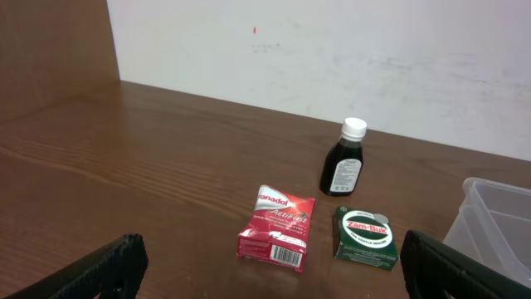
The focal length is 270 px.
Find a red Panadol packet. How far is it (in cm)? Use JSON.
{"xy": [274, 235], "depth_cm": 26.7}
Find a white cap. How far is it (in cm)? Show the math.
Location: (354, 125)
Edge pixels: (342, 127), (365, 131)
Span in the image = sqrt((365 - 342)**2 + (131 - 127)**2) = 23 px
Physical span ~ 2.9 cm
Depth = focal length * physical span / span in the image = 270 * 2.9 / 23 = 34.0 cm
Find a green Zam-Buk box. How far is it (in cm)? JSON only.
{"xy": [363, 240], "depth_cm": 28.8}
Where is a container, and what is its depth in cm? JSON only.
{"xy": [489, 233], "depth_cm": 21.8}
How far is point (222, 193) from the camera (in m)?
0.37
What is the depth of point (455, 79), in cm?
50.5
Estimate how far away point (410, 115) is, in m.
0.56
